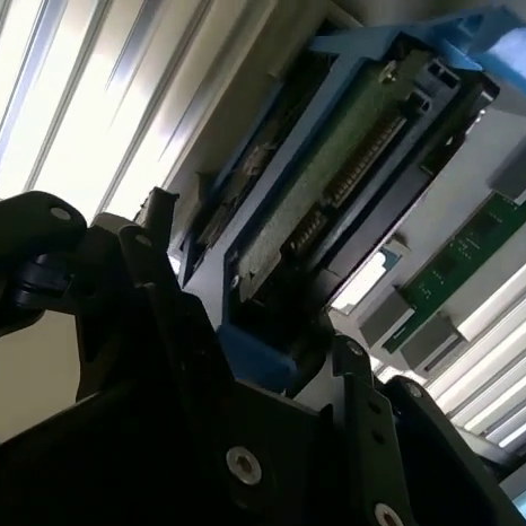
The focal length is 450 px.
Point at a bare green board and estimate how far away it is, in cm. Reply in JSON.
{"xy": [500, 217], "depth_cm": 23.3}
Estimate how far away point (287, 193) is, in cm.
11.6
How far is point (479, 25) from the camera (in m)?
0.077
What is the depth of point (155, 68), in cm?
21.6
